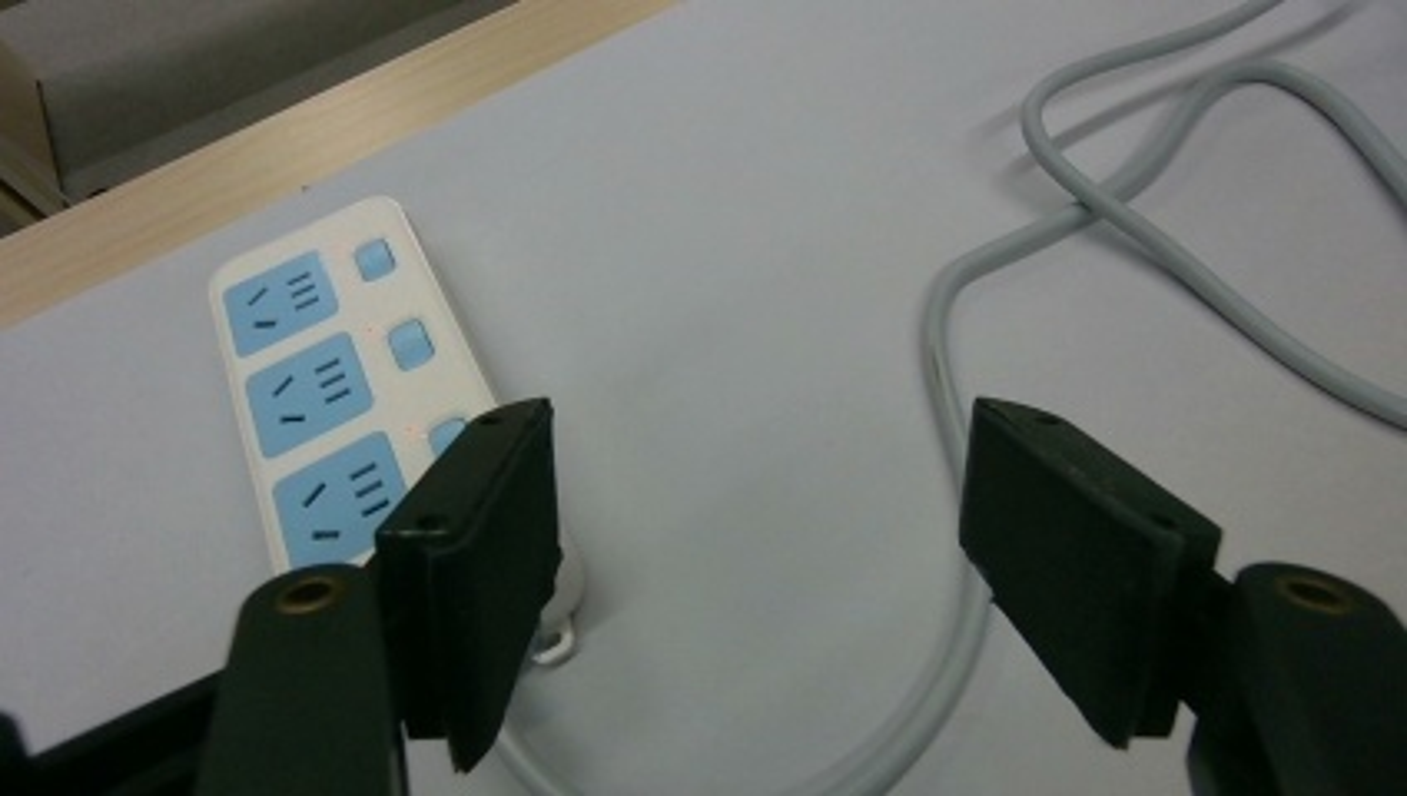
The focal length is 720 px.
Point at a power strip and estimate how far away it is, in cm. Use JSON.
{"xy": [323, 389], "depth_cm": 21.7}
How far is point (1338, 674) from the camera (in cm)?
5.6
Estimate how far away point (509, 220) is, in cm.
29.1
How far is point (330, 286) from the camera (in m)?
0.240
